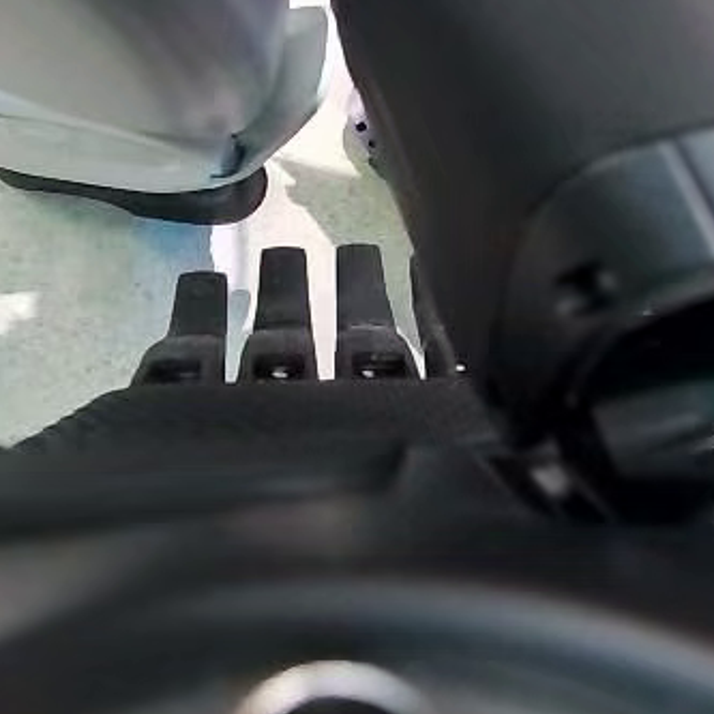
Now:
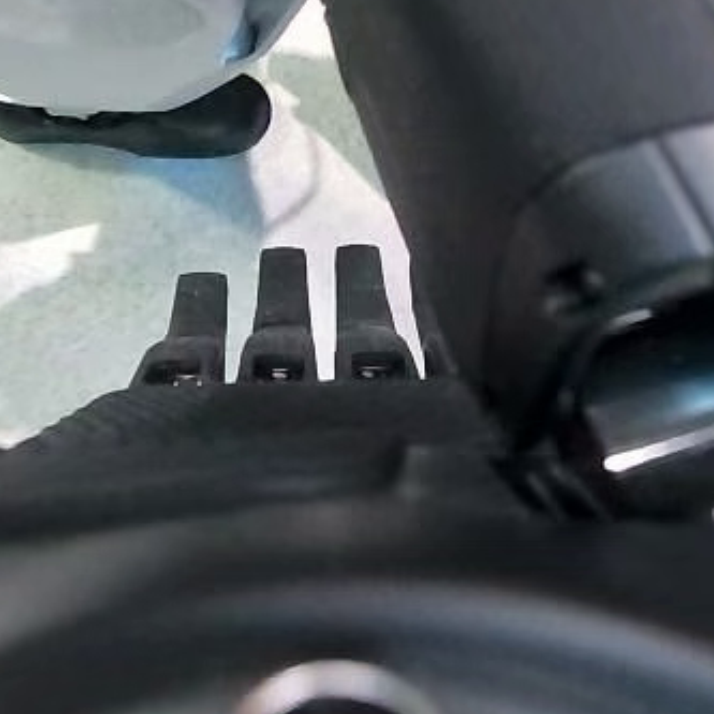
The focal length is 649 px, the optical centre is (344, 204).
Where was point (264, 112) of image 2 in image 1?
[260, 186]
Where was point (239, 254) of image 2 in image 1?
hidden
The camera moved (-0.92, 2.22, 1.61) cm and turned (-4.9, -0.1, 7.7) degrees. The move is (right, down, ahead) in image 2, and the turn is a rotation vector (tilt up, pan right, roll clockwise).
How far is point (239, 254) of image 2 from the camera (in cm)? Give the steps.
Same point in image 1: hidden, so can't triangulate
Estimated depth ~ 47.2 cm
